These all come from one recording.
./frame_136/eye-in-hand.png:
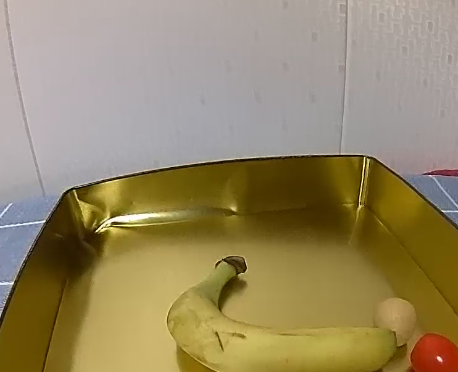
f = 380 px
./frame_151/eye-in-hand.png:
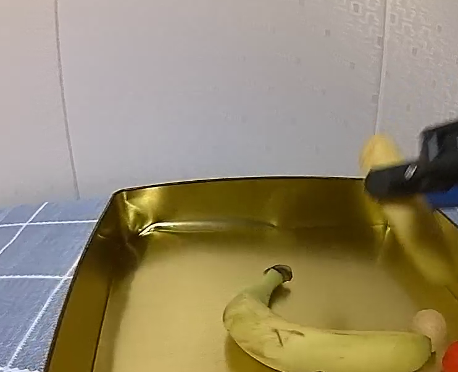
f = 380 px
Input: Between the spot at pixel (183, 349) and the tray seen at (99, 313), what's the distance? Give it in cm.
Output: 6.8
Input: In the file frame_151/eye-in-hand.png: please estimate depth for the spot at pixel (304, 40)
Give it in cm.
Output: 43.1
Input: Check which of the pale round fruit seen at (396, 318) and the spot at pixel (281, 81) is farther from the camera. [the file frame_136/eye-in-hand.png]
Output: spot at pixel (281, 81)
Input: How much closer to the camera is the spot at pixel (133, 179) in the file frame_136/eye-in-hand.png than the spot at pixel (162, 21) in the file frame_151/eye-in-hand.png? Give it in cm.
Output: 10.4
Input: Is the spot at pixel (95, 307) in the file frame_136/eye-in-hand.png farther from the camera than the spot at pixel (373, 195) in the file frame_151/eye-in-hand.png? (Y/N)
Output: Y
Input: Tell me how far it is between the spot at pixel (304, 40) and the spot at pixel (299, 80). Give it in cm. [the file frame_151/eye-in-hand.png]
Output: 5.3
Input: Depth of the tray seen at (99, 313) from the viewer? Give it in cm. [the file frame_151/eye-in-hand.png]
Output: 24.1
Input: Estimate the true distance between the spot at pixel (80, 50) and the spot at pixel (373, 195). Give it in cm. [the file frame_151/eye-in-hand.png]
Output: 40.4
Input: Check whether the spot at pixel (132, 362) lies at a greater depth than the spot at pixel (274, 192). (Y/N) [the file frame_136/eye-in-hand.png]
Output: N
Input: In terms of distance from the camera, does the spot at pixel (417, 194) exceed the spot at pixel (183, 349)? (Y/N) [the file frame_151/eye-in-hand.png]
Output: N
